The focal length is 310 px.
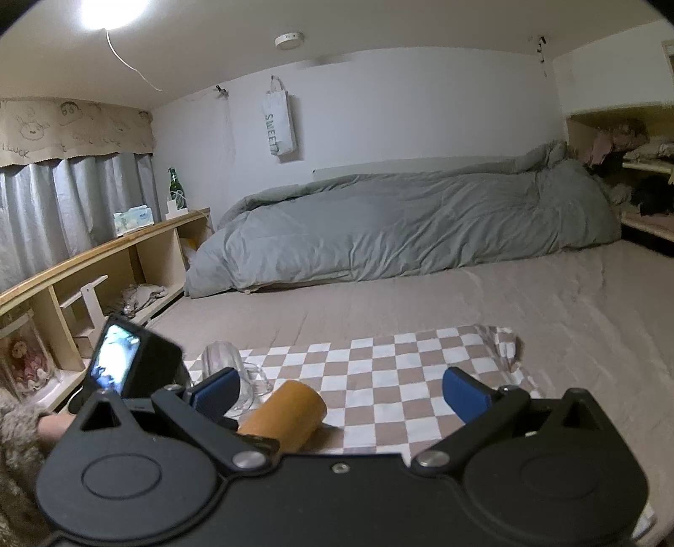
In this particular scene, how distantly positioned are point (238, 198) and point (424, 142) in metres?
0.963

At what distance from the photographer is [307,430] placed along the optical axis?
348 mm

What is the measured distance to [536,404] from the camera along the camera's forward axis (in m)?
0.077

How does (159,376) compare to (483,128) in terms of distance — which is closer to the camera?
(159,376)

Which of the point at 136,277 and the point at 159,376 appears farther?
the point at 136,277

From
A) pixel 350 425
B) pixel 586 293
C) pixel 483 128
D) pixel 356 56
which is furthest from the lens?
pixel 483 128

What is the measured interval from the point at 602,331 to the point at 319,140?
1361 mm

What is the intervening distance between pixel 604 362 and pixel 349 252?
2.916 ft

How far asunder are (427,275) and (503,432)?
3.446 ft

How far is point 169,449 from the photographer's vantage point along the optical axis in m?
0.053

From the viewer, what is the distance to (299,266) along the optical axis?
1.130 metres

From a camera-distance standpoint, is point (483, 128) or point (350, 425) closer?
point (350, 425)

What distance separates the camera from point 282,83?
4.131 feet

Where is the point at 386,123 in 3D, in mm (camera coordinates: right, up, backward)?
(206, 799, -1323)

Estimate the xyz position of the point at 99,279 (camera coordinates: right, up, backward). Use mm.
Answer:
(-737, 37, -739)

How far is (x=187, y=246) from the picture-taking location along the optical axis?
1.410m

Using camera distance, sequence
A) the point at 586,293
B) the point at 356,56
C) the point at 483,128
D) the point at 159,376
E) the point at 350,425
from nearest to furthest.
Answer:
the point at 159,376 < the point at 350,425 < the point at 586,293 < the point at 356,56 < the point at 483,128

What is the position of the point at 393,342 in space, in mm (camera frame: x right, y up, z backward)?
(92, -93, -566)

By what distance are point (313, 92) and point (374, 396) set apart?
139.9cm

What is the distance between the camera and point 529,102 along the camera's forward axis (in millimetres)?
1207

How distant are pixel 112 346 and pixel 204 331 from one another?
2.407ft

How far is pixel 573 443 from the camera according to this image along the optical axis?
5.1cm

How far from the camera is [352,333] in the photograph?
31.23 inches
